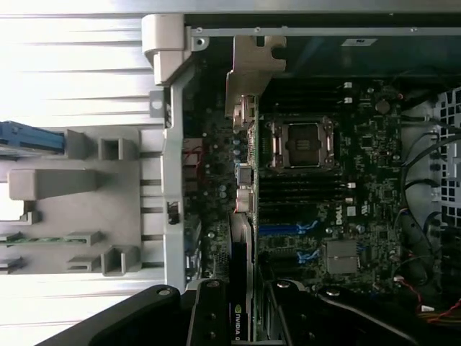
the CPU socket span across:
85 millimeters.
